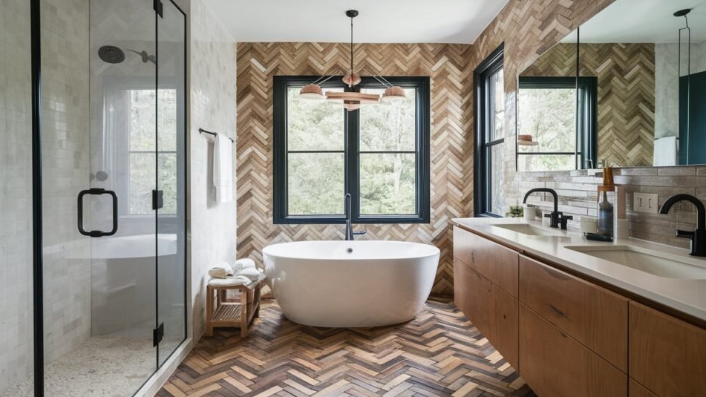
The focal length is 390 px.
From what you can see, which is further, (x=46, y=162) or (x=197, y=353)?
(x=197, y=353)

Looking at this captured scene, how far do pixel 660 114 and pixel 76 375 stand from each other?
2.78 meters

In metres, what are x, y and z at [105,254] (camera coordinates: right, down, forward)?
(-1.27, 0.29, 2.00)

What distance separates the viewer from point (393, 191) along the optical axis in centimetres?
405

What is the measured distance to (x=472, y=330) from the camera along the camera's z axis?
3.06 meters

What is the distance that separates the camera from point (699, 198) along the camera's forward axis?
140 centimetres

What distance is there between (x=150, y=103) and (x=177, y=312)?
4.42ft

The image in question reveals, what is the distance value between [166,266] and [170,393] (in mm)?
730

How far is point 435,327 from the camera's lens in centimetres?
310

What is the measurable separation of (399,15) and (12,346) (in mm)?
3275

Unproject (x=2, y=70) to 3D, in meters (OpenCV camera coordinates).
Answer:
(-1.43, -0.53, 1.59)

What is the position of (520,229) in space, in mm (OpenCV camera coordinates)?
(1020, 190, 2373)

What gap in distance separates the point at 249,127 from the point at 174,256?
176 centimetres

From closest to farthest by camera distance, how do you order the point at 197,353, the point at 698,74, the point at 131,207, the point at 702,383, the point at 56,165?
the point at 702,383, the point at 698,74, the point at 56,165, the point at 131,207, the point at 197,353

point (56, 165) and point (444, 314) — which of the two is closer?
point (56, 165)

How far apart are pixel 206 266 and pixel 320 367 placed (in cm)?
123

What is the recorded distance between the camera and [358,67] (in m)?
3.94

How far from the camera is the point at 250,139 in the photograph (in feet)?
12.9

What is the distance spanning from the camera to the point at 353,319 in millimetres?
3028

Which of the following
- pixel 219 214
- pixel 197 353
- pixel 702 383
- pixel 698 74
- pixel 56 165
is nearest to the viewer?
pixel 702 383

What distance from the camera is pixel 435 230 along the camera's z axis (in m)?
3.97

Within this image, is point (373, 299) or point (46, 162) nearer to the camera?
point (46, 162)

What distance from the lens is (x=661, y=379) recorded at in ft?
3.04
